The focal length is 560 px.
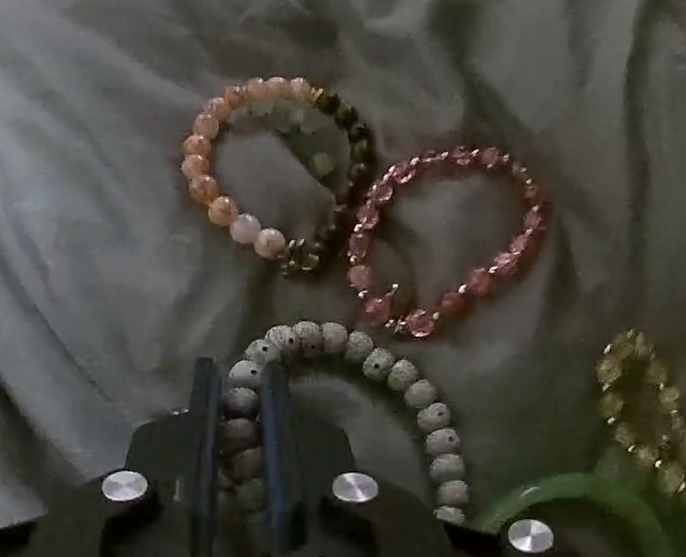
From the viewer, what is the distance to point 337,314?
0.497 feet

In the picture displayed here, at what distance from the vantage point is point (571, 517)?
0.429 ft

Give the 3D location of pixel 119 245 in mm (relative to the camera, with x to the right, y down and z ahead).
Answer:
(-59, -8, 140)

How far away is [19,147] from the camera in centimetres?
14.7

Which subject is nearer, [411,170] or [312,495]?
[312,495]

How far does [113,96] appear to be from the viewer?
0.516 ft

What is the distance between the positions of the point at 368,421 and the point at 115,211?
88mm

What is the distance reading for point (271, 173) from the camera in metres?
0.164

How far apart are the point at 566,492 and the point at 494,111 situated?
121 millimetres

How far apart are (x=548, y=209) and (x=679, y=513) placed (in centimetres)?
10.3

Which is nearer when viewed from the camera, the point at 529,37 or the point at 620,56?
the point at 620,56

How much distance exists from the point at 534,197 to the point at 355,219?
59 millimetres

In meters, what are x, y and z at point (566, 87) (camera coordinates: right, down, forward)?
(0.074, -0.059, 0.164)

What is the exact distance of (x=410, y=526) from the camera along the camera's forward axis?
7.5cm

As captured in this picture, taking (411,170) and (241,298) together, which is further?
(411,170)

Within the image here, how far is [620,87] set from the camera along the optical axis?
0.152 meters

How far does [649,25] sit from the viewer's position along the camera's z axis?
6.13 inches
